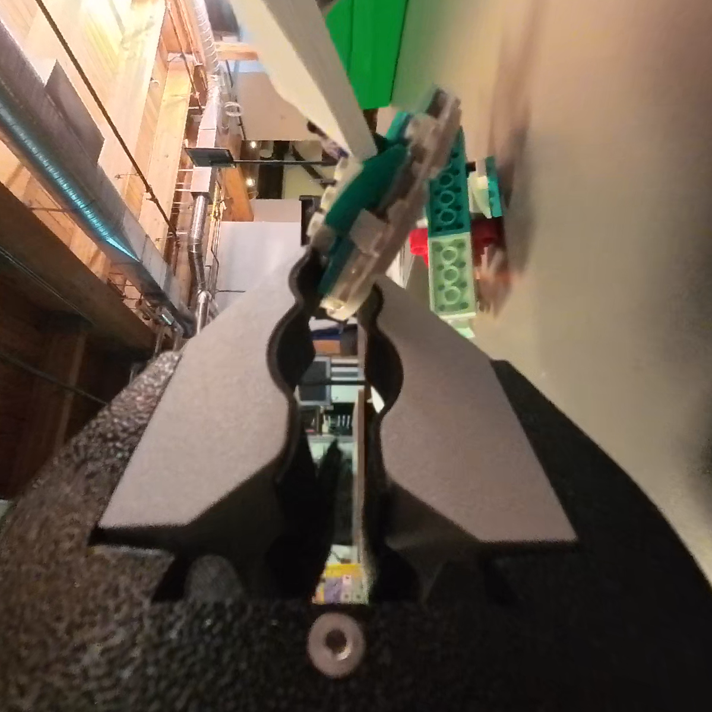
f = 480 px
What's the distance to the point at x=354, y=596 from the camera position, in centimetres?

51.6 centimetres

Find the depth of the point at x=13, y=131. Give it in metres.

2.564 metres

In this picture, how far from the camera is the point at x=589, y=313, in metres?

0.123 metres

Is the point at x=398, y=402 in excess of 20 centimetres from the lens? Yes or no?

No

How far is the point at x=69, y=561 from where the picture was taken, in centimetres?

6.2 centimetres

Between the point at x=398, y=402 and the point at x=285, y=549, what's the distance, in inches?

1.2 inches

